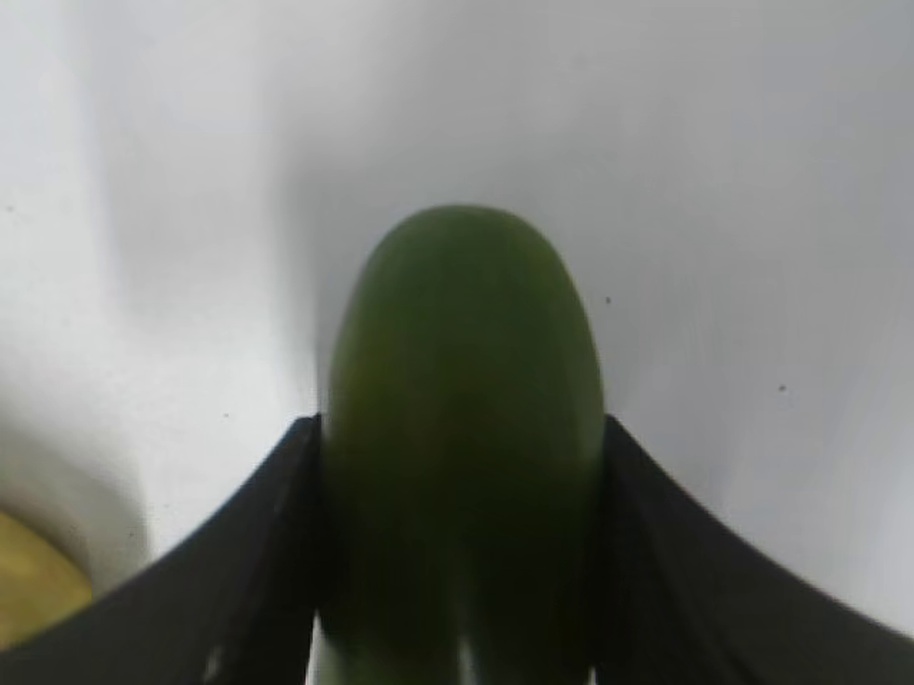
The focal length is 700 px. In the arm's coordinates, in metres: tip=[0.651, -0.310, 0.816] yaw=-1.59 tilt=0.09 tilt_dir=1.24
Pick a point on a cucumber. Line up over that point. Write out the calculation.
Cucumber: pixel (457, 427)
Going straight down, the gripper lands at: (453, 463)
Offset right in the image ≈ 0.003 m
Offset up in the image ≈ 0.024 m
Image right, in the arm's axes = (cos(yaw), sin(yaw)) = (cos(-1.59), sin(-1.59)) = (-0.019, -1.000)
Image up, in the arm's axes = (-sin(yaw), cos(yaw)) = (1.000, -0.019)
Move = offset right × image right + offset up × image up = 0.003 × (-0.019, -1.000) + 0.024 × (1.000, -0.019) = (0.024, -0.003) m
Goal = tip + move = (0.651, -0.310) + (0.024, -0.003) = (0.675, -0.313) m
Length of the move = √(0.024² + (-0.003)²) = 0.024 m
Already lined up (within 0.02 m)? 0.024 ≥ 0.02, so no
